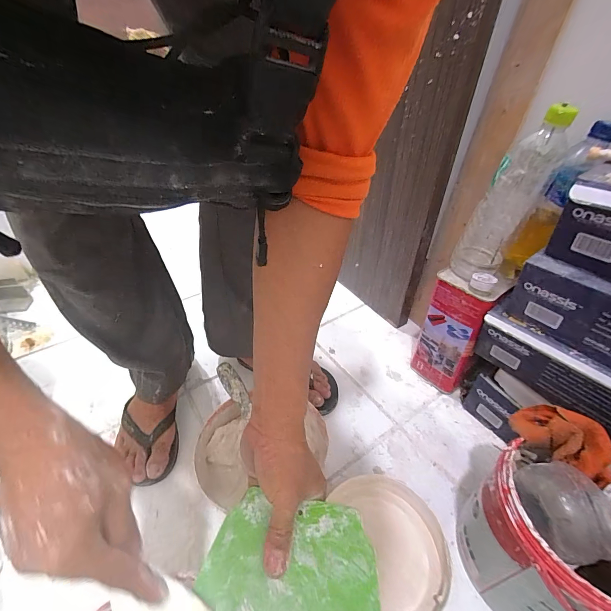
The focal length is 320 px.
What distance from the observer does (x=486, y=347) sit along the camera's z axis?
55.3 centimetres

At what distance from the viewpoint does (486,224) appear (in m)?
0.493

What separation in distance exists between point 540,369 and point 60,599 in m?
0.737

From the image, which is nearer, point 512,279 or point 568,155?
point 568,155

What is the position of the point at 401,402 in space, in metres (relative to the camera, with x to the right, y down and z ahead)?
(0.194, 0.195, 0.642)

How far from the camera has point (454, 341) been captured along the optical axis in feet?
1.935

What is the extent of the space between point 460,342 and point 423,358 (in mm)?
97

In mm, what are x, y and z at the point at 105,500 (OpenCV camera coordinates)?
(-141, 138, 225)

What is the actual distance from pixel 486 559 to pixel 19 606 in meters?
0.585

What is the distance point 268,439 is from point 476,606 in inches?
15.37

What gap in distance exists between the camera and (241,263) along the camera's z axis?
0.510 m

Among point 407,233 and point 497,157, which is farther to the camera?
point 407,233

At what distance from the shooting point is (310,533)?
288mm

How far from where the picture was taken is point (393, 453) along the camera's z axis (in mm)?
559

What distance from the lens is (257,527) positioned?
0.981 feet

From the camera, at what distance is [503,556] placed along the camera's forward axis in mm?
363

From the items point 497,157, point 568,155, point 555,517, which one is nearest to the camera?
point 555,517

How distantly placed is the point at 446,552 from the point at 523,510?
15.8 cm

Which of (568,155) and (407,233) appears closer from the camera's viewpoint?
(568,155)

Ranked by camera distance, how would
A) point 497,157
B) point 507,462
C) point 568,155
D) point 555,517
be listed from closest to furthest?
point 555,517
point 507,462
point 568,155
point 497,157

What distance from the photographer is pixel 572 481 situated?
1.026 ft

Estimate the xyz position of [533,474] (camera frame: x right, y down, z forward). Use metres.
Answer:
(0.238, 0.177, 0.332)

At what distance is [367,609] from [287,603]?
0.065 m
